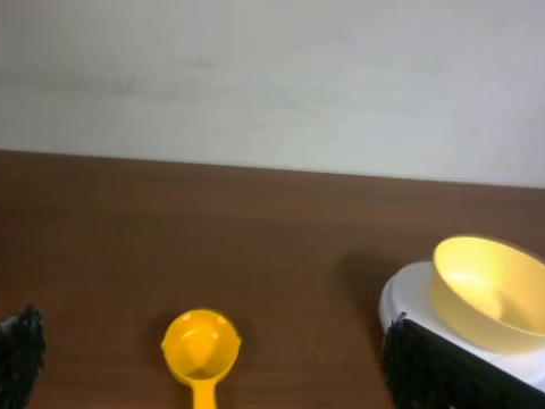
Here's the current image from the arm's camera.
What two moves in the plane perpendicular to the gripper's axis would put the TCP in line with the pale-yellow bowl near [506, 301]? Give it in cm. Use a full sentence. The sideways and vertical offset from the gripper's axis to the pale-yellow bowl near [506, 301] is 29.0 centimetres right and 17.8 centimetres down.
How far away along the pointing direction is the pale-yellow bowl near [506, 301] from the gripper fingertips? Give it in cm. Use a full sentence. The approach depth from the fingertips to the pale-yellow bowl near [506, 301] is about 21.9 centimetres.
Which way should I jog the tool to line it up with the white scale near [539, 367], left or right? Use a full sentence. Compared with the jaws, the white scale near [539, 367] is off to the right.
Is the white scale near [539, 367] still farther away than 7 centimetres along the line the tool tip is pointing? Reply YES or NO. YES
